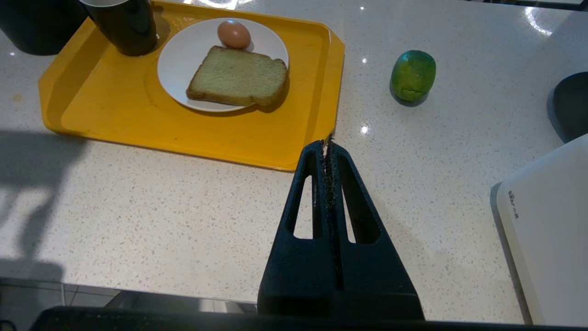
Does a tool sliding straight from the lime to the egg at (233, 32) move toward the image's left edge?
yes

Which side of the image, right or left, is farther from the white plate at (184, 52)?
right

To back away from the lime, should the gripper move toward the right or left side of the image?
left

If the image centre were the origin and the x-axis pointed right, would the white plate at (184, 52)'s x value be negative or positive?
negative

